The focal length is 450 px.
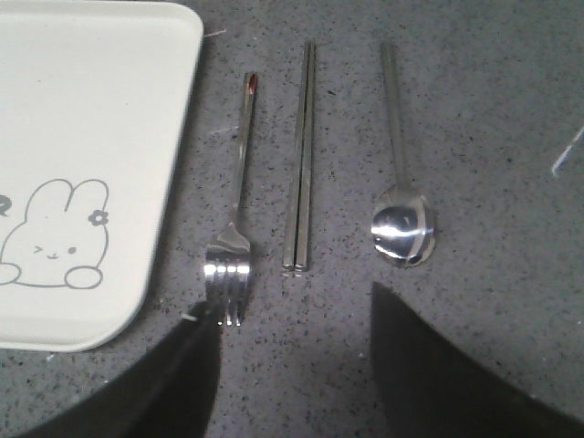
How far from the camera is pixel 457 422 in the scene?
63mm

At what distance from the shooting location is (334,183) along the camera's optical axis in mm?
280

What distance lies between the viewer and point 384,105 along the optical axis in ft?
1.02

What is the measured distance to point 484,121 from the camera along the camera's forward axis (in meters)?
0.30

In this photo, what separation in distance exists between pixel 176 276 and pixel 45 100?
0.17m

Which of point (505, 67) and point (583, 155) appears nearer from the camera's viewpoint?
point (583, 155)

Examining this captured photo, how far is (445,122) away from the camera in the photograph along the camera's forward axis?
0.30 m

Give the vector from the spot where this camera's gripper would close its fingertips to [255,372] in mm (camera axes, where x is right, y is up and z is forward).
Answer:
(-20, -50, 108)

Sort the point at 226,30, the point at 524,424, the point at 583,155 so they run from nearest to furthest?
the point at 524,424
the point at 583,155
the point at 226,30

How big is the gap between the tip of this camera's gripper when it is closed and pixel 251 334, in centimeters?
12.4

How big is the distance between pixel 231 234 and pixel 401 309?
0.17 meters

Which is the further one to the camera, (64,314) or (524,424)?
(64,314)

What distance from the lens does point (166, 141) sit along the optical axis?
0.972ft

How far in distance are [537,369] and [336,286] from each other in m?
0.10

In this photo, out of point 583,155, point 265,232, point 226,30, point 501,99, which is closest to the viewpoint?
point 265,232

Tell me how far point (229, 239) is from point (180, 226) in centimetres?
3.2

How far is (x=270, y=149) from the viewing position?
0.29 meters

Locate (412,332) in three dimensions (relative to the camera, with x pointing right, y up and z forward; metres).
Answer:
(0.025, -0.025, 0.093)

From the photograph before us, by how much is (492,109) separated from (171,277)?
23.8 cm

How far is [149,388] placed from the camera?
7.5cm

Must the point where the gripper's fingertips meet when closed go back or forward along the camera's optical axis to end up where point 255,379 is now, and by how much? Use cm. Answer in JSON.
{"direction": "forward", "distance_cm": 10.6}

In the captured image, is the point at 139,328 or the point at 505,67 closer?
the point at 139,328

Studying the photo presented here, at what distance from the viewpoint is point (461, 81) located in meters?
0.32

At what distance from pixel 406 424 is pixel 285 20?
34.1 centimetres

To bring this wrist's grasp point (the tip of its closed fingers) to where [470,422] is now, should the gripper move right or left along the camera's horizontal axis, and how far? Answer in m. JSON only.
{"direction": "right", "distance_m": 0.022}

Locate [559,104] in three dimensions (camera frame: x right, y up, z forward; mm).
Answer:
(185, 71, 310)

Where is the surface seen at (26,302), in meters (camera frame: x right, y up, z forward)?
(-0.141, -0.050, 0.243)
